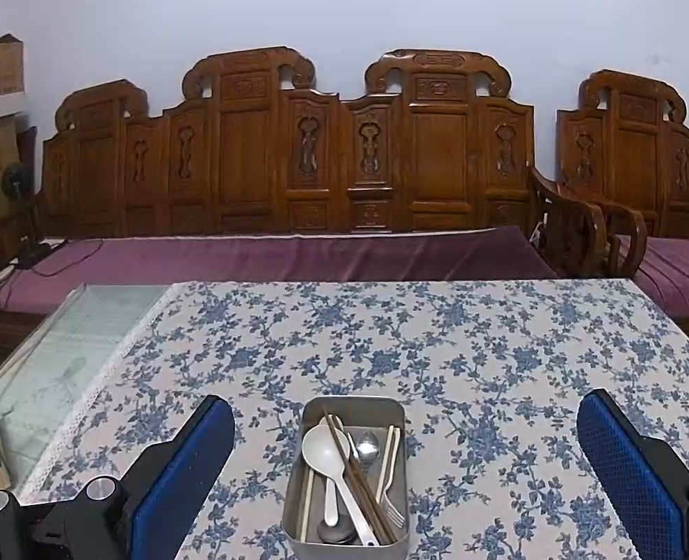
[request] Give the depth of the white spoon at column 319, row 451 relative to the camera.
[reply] 18.4 in.
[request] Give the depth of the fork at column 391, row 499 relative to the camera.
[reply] 16.9 in.
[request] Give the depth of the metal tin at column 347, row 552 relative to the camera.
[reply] 13.2 in.
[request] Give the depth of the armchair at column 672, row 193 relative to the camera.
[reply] 52.5 in.
